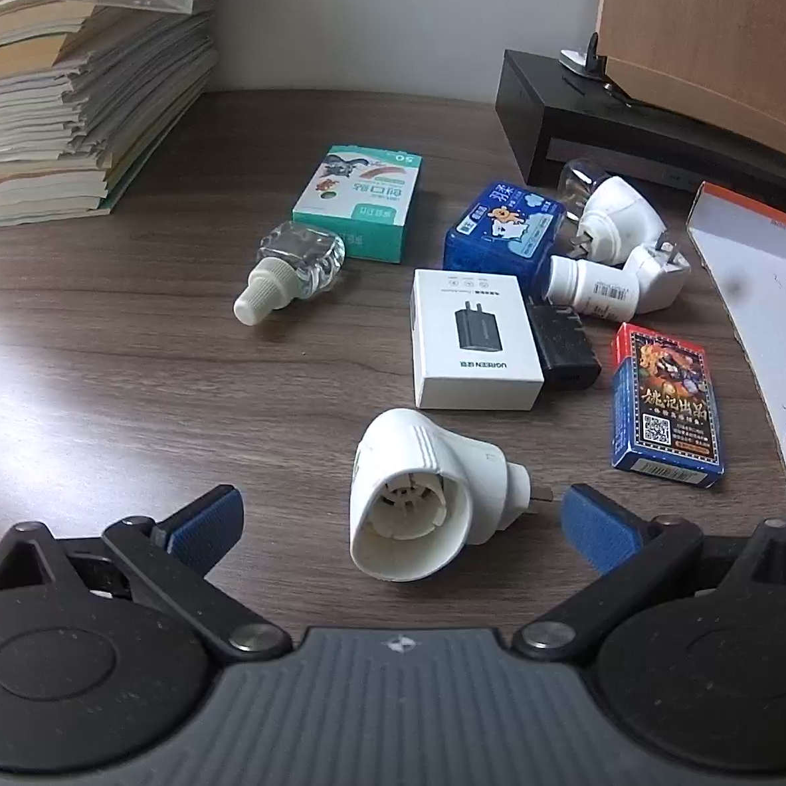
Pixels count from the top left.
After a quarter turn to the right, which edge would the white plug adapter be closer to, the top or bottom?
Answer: bottom
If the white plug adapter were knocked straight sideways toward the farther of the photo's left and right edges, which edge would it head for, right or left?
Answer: left
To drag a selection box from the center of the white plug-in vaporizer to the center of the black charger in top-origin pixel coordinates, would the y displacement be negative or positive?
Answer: negative
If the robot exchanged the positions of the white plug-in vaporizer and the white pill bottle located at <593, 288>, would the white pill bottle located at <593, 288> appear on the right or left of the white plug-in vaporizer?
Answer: left
